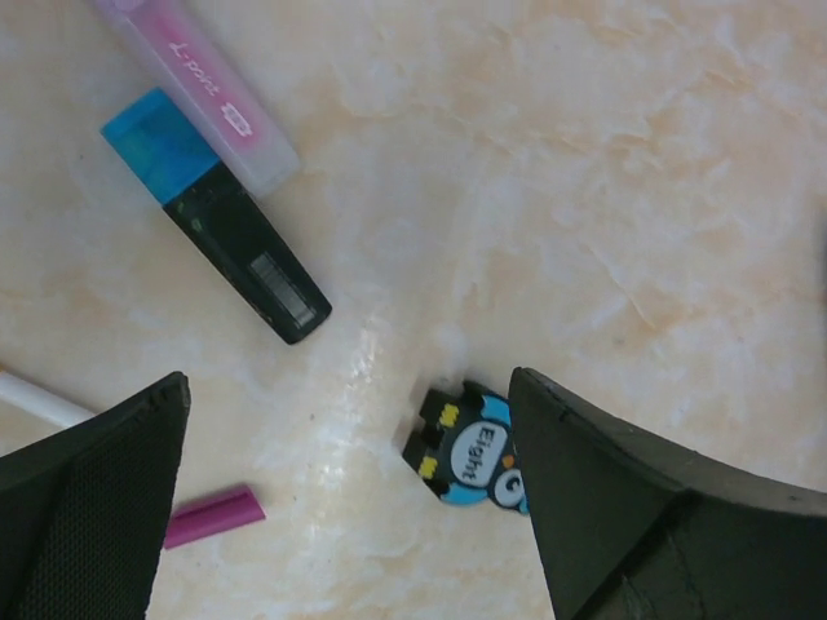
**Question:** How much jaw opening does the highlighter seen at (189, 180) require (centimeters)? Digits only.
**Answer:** 2.7

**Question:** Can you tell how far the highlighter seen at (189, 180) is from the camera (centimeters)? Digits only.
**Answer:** 19.6

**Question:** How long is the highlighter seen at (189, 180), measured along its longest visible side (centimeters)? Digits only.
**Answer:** 10.3

